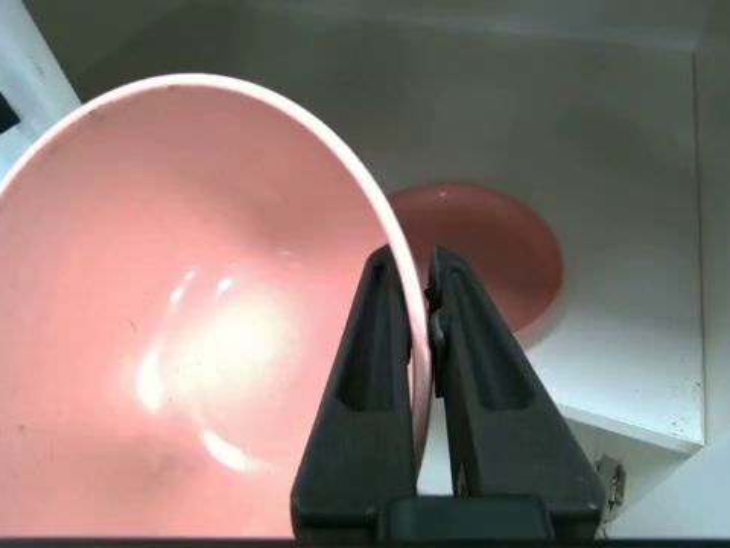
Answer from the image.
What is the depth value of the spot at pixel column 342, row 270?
5.7 in
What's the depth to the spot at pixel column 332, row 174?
5.1 in
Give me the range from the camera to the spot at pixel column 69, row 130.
4.8 in
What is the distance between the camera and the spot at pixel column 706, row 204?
15.3 in
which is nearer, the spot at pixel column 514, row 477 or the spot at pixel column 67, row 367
the spot at pixel column 514, row 477
